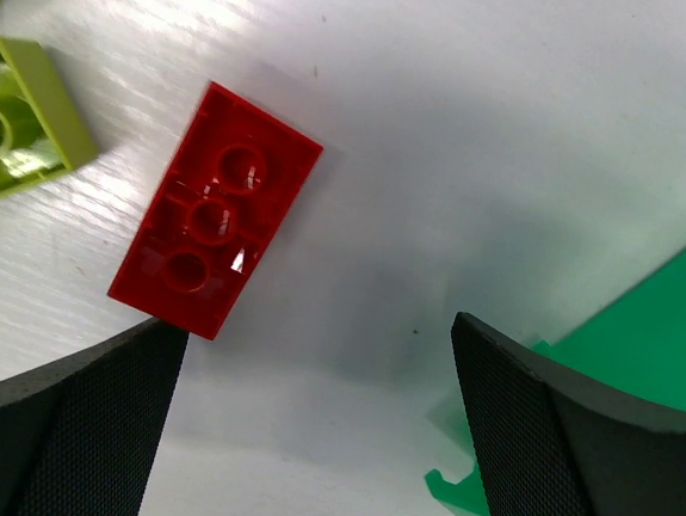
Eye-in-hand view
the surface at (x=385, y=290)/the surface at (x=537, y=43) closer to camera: surface at (x=537, y=43)
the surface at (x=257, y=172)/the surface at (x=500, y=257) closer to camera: surface at (x=257, y=172)
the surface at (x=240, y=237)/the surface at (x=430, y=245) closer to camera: surface at (x=240, y=237)
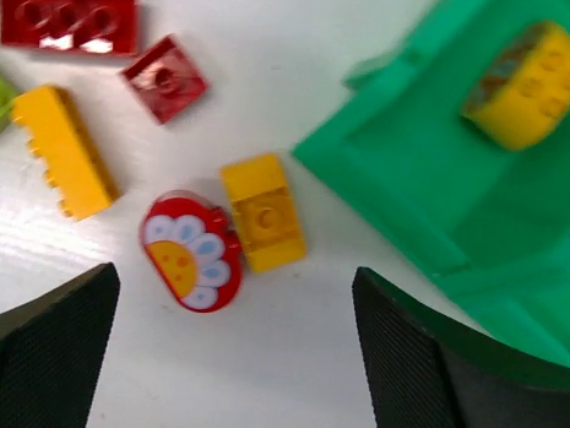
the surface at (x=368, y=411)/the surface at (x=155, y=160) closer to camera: surface at (x=155, y=160)
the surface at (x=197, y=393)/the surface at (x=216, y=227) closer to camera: surface at (x=216, y=227)
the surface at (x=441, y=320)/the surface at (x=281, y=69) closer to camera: surface at (x=441, y=320)
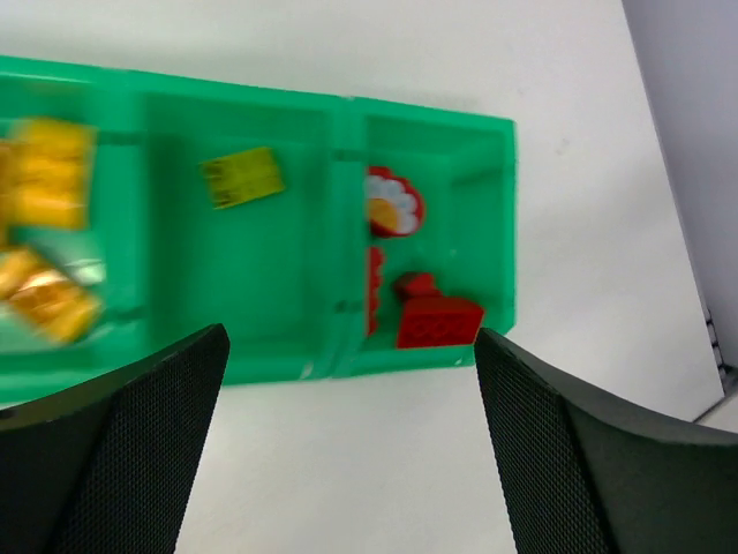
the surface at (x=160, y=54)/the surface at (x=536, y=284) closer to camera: surface at (x=160, y=54)
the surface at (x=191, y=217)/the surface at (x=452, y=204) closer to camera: surface at (x=191, y=217)
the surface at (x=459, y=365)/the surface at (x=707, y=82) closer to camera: surface at (x=459, y=365)
